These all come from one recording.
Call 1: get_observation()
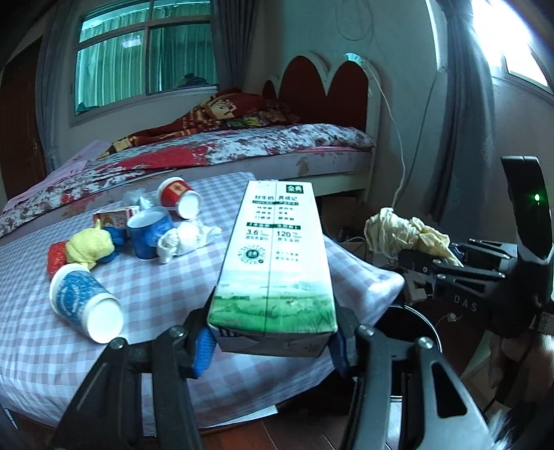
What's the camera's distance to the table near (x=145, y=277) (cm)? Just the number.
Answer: 24.3
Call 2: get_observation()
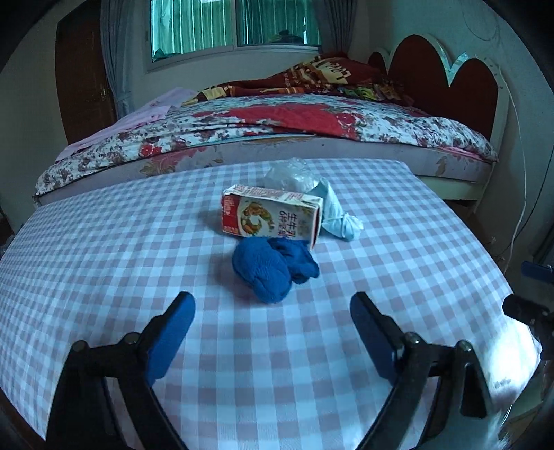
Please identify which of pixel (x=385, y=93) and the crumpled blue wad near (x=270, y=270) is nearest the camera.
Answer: crumpled blue wad near (x=270, y=270)
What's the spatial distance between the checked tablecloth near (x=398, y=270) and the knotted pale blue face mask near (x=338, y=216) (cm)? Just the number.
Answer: 9.1
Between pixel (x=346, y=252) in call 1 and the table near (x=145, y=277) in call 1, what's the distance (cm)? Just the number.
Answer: 28.5
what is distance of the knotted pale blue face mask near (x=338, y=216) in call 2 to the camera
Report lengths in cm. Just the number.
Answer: 22.5
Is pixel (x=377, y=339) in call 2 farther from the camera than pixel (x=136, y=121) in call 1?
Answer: No
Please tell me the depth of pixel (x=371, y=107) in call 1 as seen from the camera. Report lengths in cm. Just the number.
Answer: 82.9
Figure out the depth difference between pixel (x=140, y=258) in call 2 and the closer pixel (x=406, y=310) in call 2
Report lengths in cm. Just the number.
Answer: 7.0
